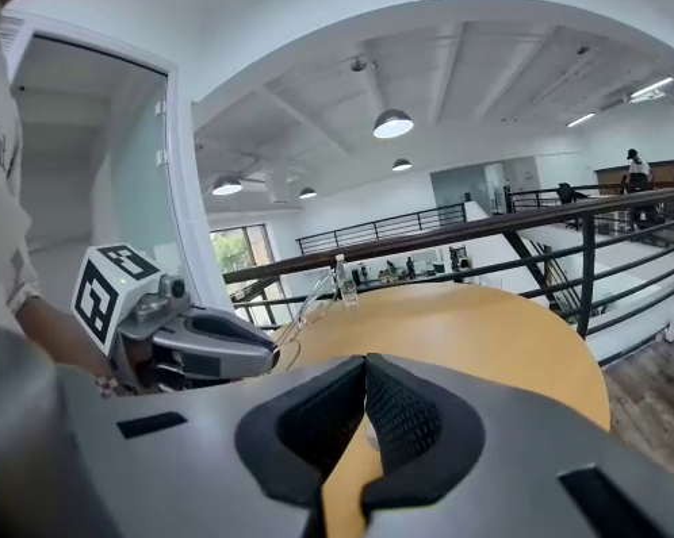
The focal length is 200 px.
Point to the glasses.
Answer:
(301, 318)

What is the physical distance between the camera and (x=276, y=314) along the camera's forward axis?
234.19 inches

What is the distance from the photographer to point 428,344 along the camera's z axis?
1.616ft

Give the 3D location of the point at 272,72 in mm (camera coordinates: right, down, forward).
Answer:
(-436, -1148, 906)

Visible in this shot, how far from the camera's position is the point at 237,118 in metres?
2.875

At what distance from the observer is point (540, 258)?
67.7 centimetres

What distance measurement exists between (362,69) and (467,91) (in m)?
3.161

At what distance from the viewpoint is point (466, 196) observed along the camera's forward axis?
192.81 inches

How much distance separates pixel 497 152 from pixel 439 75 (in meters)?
3.078

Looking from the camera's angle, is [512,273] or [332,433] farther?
[512,273]

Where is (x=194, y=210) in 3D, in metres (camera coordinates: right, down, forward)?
(-0.794, -0.303, 1.015)

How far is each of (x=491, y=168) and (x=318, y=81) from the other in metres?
5.092

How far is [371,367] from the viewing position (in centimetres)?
10.0

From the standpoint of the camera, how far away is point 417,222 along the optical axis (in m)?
5.527

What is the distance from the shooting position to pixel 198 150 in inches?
125.50

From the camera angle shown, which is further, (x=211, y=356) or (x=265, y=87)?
(x=265, y=87)

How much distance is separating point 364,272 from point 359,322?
534.8cm

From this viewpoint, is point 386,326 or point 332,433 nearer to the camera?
point 332,433
